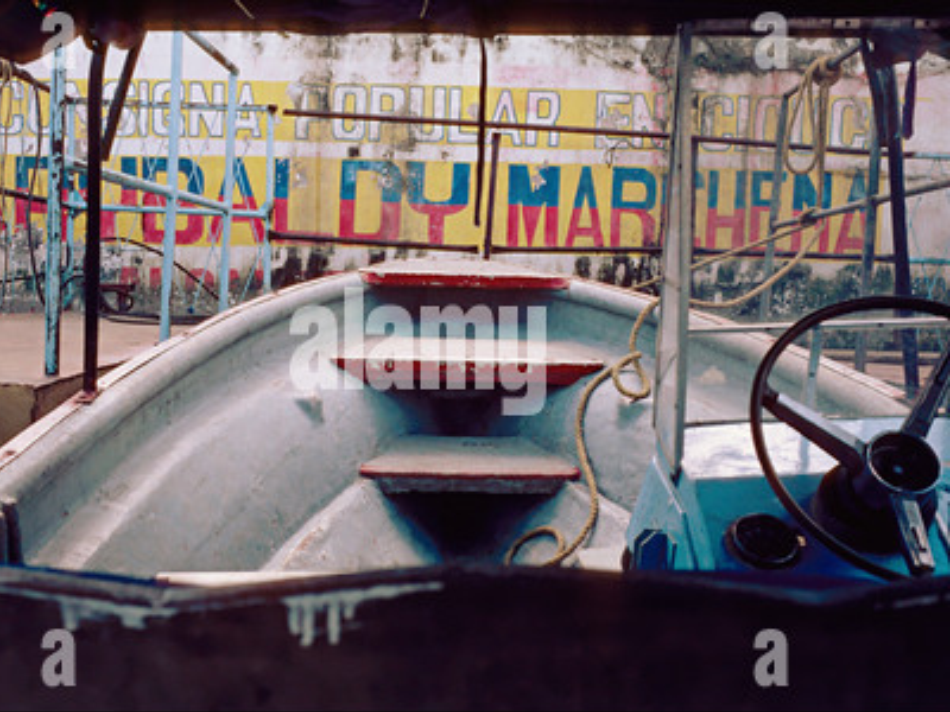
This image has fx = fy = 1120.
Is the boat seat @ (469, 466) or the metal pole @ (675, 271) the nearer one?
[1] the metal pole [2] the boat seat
1
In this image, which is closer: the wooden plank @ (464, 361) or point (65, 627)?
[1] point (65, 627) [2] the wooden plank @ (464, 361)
1
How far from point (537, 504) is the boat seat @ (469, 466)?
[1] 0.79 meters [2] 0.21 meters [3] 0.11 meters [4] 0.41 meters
2
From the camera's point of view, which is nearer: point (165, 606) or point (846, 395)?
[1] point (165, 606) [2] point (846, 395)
1
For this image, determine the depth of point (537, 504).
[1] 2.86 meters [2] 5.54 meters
1
